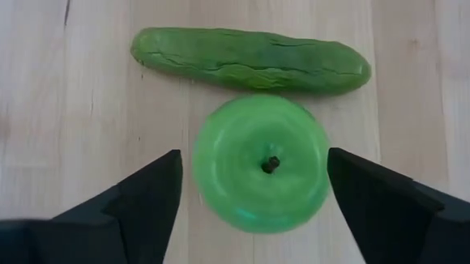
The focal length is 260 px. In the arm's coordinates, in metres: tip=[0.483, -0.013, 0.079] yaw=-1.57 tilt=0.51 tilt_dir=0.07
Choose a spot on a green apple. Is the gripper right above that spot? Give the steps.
Green apple: at (260, 154)
Going straight down, the gripper lands at: (253, 159)
Gap right in the picture ≈ 0.004 m
Gap up in the picture ≈ 0.003 m
Picture right, in the arm's axes = (cos(yaw), sin(yaw)) = (cos(-1.57), sin(-1.57)) = (0.001, -1.000)
Picture up, in the arm's axes = (-sin(yaw), cos(yaw)) = (1.000, 0.001)
Move = gap right * picture right + gap up * picture up = 0.004 * (0.001, -1.000) + 0.003 * (1.000, 0.001) = (0.003, -0.004) m
Target = tip + move = (0.483, -0.013) + (0.003, -0.004) = (0.486, -0.017) m
Length of the move = sqrt(0.003^2 + (-0.004)^2) = 0.005 m
Lined up (within 0.02 m)? 0.005 < 0.02, so yes
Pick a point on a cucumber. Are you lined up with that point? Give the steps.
Cucumber: at (255, 61)
Going straight down, the gripper lands at: (253, 159)
Gap right in the picture ≈ 0.004 m
Gap up in the picture ≈ 0.060 m
Picture right, in the arm's axes = (cos(yaw), sin(yaw)) = (cos(-1.57), sin(-1.57)) = (0.001, -1.000)
Picture up, in the arm's axes = (-sin(yaw), cos(yaw)) = (1.000, 0.001)
Move = gap right * picture right + gap up * picture up = 0.004 * (0.001, -1.000) + 0.060 * (1.000, 0.001) = (0.060, -0.004) m
Target = tip + move = (0.483, -0.013) + (0.060, -0.004) = (0.543, -0.017) m
Length of the move = sqrt(0.060^2 + (-0.004)^2) = 0.060 m
Lined up (within 0.02 m)? 0.060 >= 0.02, so no
